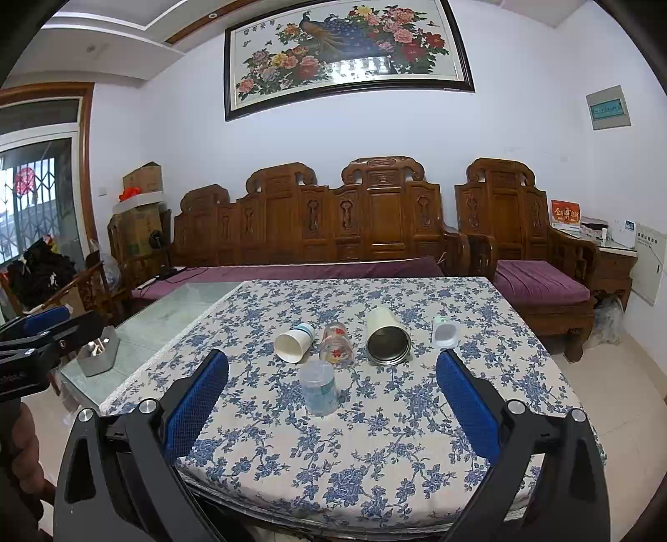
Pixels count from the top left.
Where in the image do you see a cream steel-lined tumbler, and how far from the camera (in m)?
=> (387,338), 0.52m
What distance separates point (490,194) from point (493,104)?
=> About 0.67m
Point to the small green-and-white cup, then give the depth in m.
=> (445,332), 0.52m
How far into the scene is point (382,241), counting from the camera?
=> About 1.56m
